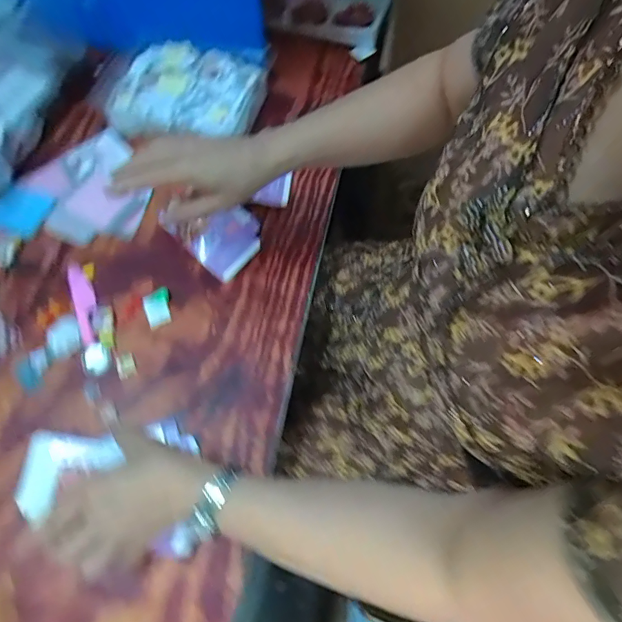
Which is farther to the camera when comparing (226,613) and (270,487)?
(226,613)

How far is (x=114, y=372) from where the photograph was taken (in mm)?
478

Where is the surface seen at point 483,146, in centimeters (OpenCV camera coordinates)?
(10.3, -9.9, 26.4)

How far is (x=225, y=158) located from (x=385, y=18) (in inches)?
16.59

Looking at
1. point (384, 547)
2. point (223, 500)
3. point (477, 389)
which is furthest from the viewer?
point (223, 500)

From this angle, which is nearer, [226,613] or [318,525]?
[318,525]

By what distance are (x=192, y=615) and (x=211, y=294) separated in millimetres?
313

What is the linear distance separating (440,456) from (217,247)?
334 millimetres

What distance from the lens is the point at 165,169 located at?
407mm

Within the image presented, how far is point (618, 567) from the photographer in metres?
0.16

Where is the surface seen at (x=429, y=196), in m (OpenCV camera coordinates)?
(0.081, -0.078, 0.298)

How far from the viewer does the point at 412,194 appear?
2.681 ft

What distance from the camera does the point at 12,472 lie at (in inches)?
17.00

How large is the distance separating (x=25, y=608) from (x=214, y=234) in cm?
40.1

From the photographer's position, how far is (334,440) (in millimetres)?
474

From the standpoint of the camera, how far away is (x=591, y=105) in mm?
200

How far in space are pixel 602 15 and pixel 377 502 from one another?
0.974 feet

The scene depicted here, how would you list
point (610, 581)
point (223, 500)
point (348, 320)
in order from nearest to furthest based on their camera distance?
point (610, 581), point (223, 500), point (348, 320)

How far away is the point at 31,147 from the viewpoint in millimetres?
654

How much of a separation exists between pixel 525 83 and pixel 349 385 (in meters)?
0.33

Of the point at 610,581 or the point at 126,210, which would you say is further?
the point at 126,210

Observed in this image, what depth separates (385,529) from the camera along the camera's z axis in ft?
0.94

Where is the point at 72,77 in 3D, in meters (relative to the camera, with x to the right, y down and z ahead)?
(-0.343, -0.336, 0.634)
